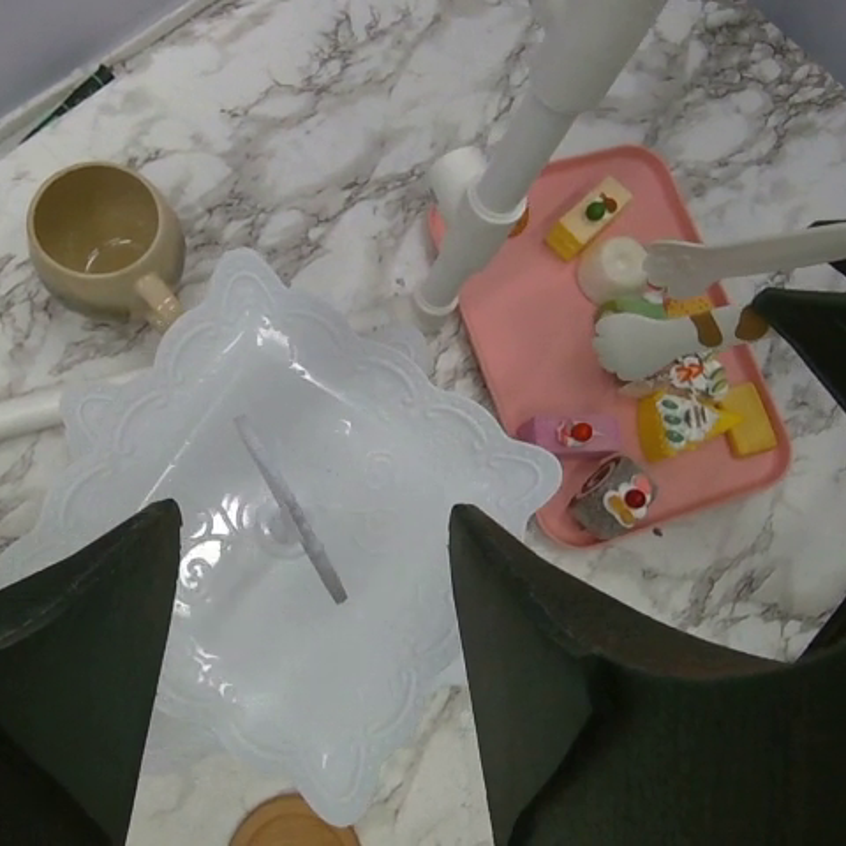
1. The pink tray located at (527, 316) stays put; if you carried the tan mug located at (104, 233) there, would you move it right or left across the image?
right
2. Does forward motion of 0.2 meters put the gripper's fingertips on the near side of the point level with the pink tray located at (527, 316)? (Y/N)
Y
